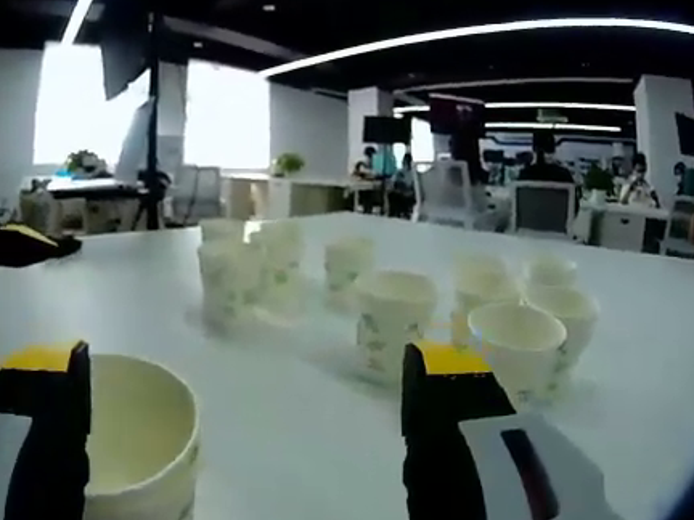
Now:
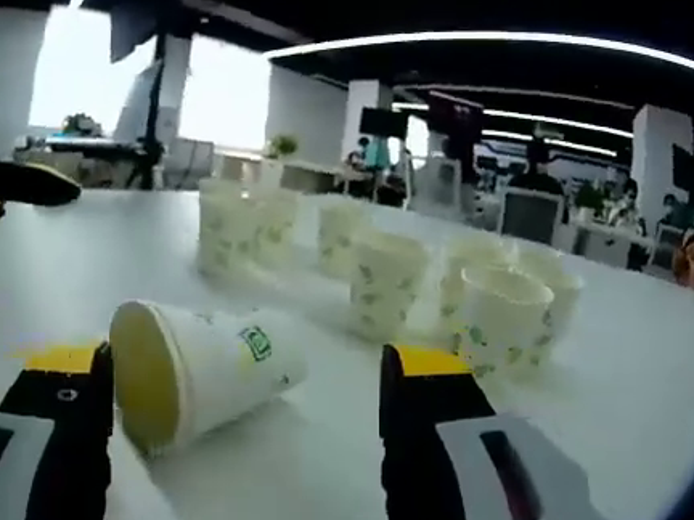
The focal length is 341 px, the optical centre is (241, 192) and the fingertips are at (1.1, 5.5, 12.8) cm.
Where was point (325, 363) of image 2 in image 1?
[336, 411]
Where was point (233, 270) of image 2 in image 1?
[241, 318]
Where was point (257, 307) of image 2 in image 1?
[266, 357]
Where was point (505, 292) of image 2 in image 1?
[514, 342]
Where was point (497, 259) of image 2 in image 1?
[507, 288]
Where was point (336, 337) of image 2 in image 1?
[345, 383]
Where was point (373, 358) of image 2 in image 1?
[383, 402]
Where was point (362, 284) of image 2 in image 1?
[368, 332]
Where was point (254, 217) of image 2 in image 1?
[258, 262]
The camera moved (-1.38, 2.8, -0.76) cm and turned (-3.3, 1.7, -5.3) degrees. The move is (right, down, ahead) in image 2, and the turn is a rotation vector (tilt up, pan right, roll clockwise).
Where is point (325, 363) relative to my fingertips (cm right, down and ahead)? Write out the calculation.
Match in image 1: (336, 411)
Lens distortion: too large to triangulate
Estimated depth ≈ 21.6 cm
Right of the camera ≈ 5.9 cm
Down from the camera ≈ 12.2 cm
From the fingertips = (right, down, depth) - fingertips = (5.9, 12.2, 21.6) - (1.1, 5.5, 12.8) = (4.8, 6.7, 8.8) cm
Between the fingers? no
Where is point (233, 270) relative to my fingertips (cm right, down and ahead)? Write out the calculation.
Match in image 1: (241, 318)
Lens distortion: too large to triangulate
Estimated depth ≈ 34.6 cm
Right of the camera ≈ -0.9 cm
Down from the camera ≈ 8.1 cm
From the fingertips = (right, down, depth) - fingertips = (-0.9, 8.1, 34.6) - (1.1, 5.5, 12.8) = (-2.0, 2.6, 21.8) cm
Between the fingers? no
